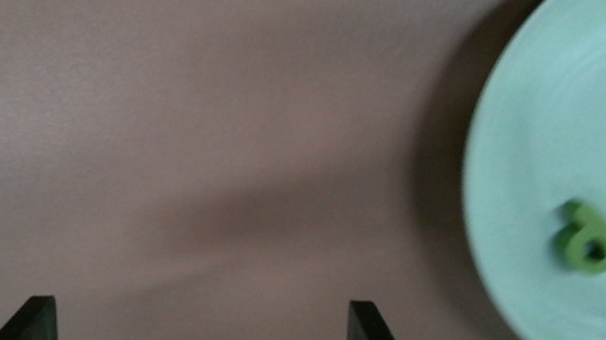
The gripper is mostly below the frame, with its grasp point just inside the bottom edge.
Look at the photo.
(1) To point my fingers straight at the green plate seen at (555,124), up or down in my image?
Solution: up
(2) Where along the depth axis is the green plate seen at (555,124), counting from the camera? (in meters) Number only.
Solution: 0.221
